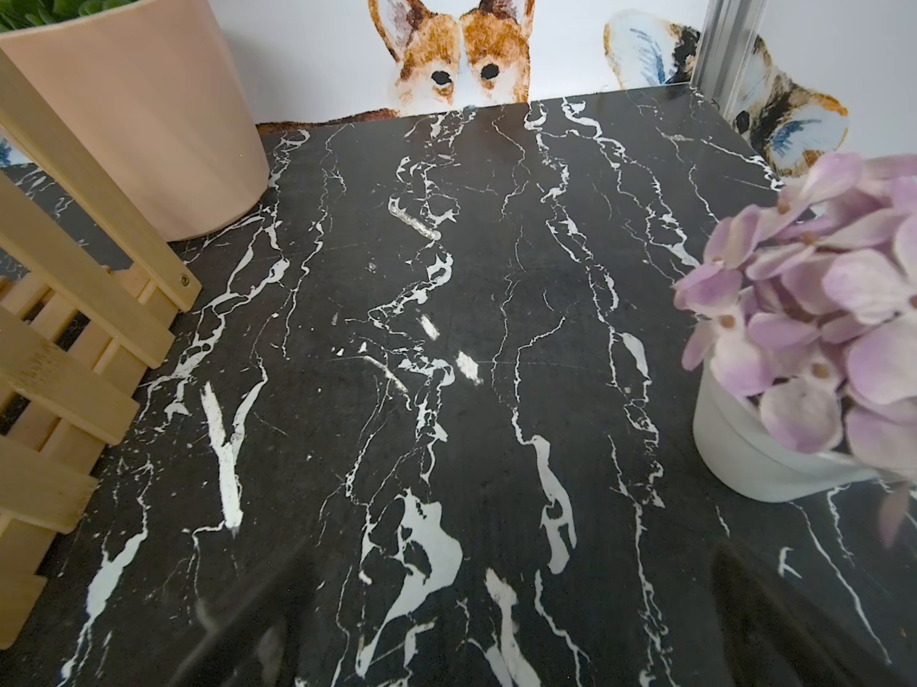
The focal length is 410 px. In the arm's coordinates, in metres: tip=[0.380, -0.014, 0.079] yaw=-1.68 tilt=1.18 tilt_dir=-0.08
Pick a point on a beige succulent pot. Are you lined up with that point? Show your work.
Beige succulent pot: at (137, 104)
Where the gripper would land if lowered vertically: (525, 611)
Gap right in the picture ≈ -0.206 m
Gap up in the picture ≈ 0.202 m
Picture right, in the arm's axes = (cos(yaw), sin(yaw)) = (cos(-1.68), sin(-1.68)) = (-0.109, -0.994)
Picture up, in the arm's axes = (-sin(yaw), cos(yaw)) = (0.994, -0.109)
Move = gap right · picture right + gap up · picture up = -0.206 · (-0.109, -0.994) + 0.202 · (0.994, -0.109) = (0.223, 0.183) m
Target = tip + move = (0.380, -0.014) + (0.223, 0.183) = (0.603, 0.169) m
Distance to move = √(0.223² + 0.183²) = 0.288 m
Lined up (within 0.02 m)? 0.288 ≥ 0.02, so no
